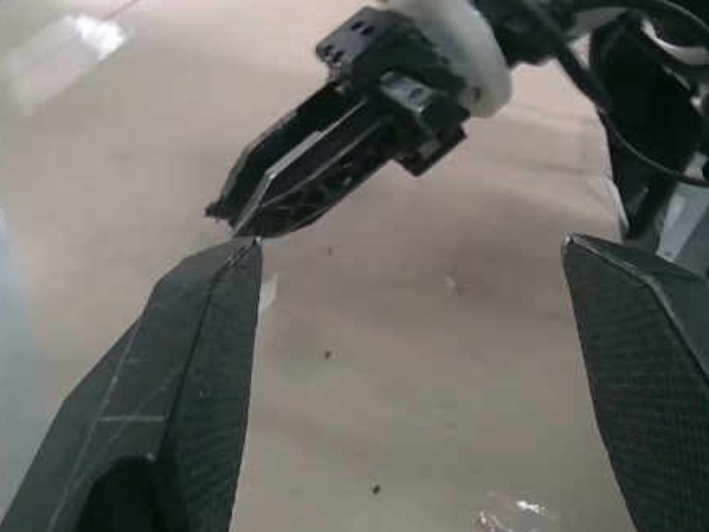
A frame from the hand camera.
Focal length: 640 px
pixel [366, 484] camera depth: 0.219 meters
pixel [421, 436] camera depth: 0.236 meters
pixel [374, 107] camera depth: 0.221 meters
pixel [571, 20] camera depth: 0.243 meters
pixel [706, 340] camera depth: 0.067 meters
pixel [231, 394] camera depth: 0.083 meters
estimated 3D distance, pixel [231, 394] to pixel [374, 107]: 0.157 meters
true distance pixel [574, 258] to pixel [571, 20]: 0.178 meters
